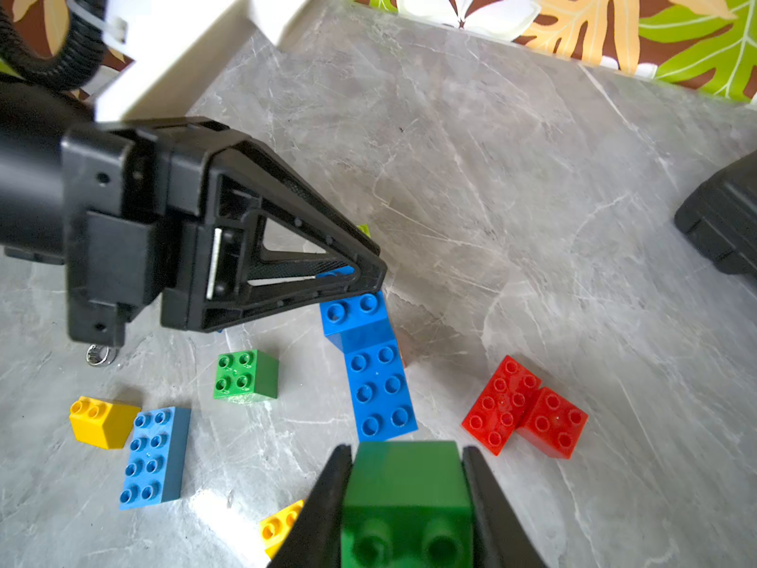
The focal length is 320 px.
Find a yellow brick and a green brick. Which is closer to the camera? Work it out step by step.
Yellow brick: at (101, 421), depth ≈ 24.9 cm
Green brick: at (407, 503), depth ≈ 7.5 cm
Compare the depths: 7.5 < 24.9
Answer: green brick
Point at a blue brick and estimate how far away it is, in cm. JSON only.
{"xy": [154, 468], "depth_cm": 23.8}
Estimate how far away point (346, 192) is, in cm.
35.9
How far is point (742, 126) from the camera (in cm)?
35.6
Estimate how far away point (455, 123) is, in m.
0.391
